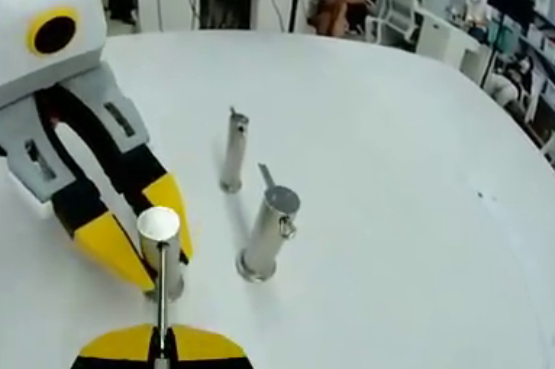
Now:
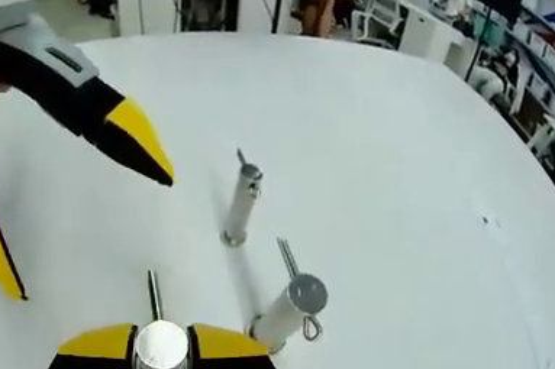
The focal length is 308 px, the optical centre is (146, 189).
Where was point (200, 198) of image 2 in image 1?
[203, 156]
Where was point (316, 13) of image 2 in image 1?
[330, 19]
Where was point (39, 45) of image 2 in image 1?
moved
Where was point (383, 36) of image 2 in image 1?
[398, 44]
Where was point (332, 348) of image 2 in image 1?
[320, 281]
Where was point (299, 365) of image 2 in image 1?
[288, 293]
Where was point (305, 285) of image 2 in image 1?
[279, 193]
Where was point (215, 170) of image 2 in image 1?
[217, 136]
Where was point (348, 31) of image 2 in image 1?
[362, 37]
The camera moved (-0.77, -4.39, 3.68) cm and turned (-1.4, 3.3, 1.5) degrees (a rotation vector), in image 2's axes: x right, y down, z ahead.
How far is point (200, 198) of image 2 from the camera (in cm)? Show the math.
In image 1: (203, 156)
Lens distortion: small
With the camera's turn undone = (203, 156) rotated by (1.4, -3.3, -1.5) degrees = (184, 147)
Disparity in y = 147 - 198 = -51 px
Pixels from centre = 147 - 189 = -42 px
Depth = (focal length * move down - pixels from centre * move ahead) / disparity = (308 * (-4.39) - (-42) * 3.68) / (-51) = (-1352.12 - (-154.56)) / (-51) = -1197.56 / (-51) = 23.5 cm
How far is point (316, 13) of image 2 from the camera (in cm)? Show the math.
In image 1: (330, 19)
Lens distortion: too large to triangulate
Estimated depth ~ 157.7 cm
